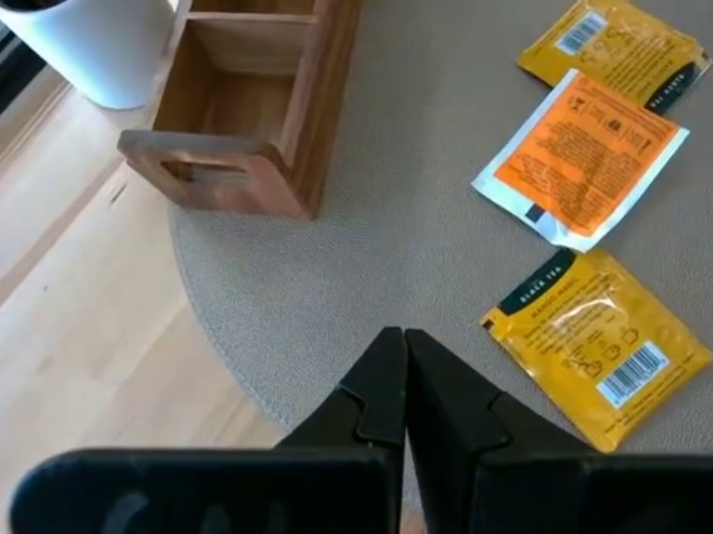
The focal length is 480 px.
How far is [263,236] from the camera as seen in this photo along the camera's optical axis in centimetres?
25.9

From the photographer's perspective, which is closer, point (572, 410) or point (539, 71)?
point (572, 410)

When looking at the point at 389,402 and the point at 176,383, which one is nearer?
the point at 389,402

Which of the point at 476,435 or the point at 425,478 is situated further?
the point at 425,478

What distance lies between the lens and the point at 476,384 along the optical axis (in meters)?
0.08

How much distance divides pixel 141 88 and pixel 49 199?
8.6cm

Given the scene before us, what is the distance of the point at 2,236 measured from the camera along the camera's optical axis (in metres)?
0.29

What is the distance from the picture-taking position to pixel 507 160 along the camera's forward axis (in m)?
0.24

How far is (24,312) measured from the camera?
0.880ft

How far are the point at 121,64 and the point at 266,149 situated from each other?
0.441ft

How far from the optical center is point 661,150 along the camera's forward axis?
0.23m

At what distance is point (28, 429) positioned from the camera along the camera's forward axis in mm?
247

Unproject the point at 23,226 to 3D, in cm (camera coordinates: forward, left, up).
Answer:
(28.6, 19.6, 2.4)

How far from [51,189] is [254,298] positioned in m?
0.15

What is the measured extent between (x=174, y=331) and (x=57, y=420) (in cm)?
7.4

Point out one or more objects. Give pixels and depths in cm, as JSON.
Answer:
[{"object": "yellow sachet", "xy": [602, 344], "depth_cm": 21.1}]

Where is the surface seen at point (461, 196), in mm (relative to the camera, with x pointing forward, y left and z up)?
(249, -54, 37)

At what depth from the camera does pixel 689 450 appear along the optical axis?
200 mm
